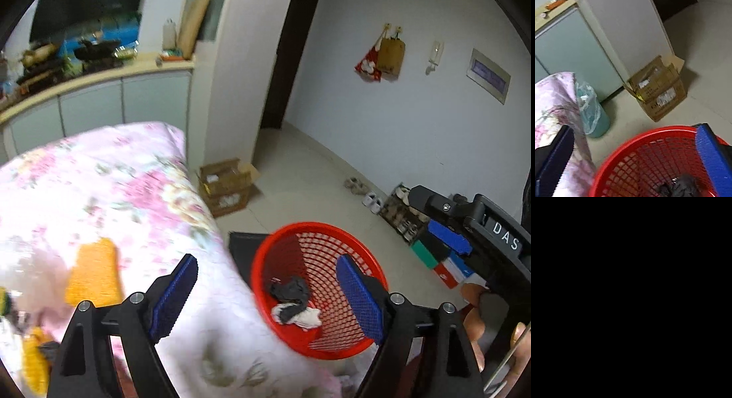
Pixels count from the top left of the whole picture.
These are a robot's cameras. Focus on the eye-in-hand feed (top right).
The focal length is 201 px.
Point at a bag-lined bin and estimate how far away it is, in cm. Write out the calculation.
Position in the image: (591, 111)
Endpoints: (587, 82), (599, 137)
Size in pixels = sqrt((599 - 587)^2 + (137 - 82)^2) = 56 px
True size: about 34.9 cm
Depth = focal length * true size / size in pixels = 201 * 34.9 / 56 = 125.3 cm
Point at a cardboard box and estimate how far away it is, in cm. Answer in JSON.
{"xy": [656, 92], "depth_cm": 106.3}
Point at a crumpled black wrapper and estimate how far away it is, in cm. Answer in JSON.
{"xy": [680, 189], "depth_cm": 30.2}
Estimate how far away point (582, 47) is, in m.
1.225
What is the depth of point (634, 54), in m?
1.108
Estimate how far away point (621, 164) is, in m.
0.281
